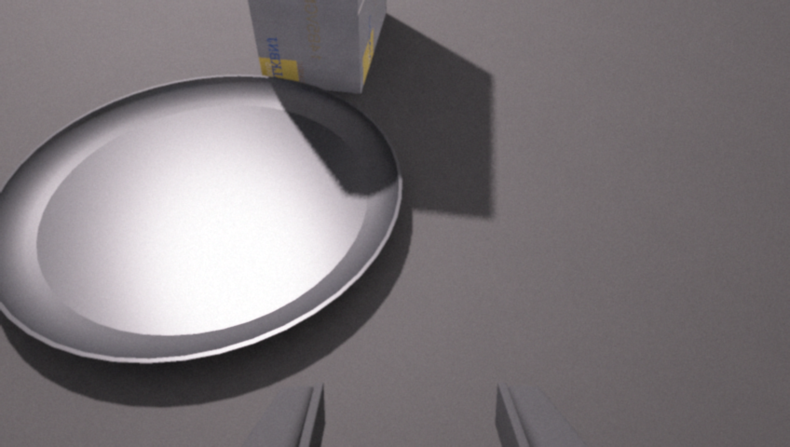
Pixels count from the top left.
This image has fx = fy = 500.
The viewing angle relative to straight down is 42°.
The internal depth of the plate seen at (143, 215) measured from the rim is 0.9 centimeters.
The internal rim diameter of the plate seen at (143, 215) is 16.2 centimeters.
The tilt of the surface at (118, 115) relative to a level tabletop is 31°.
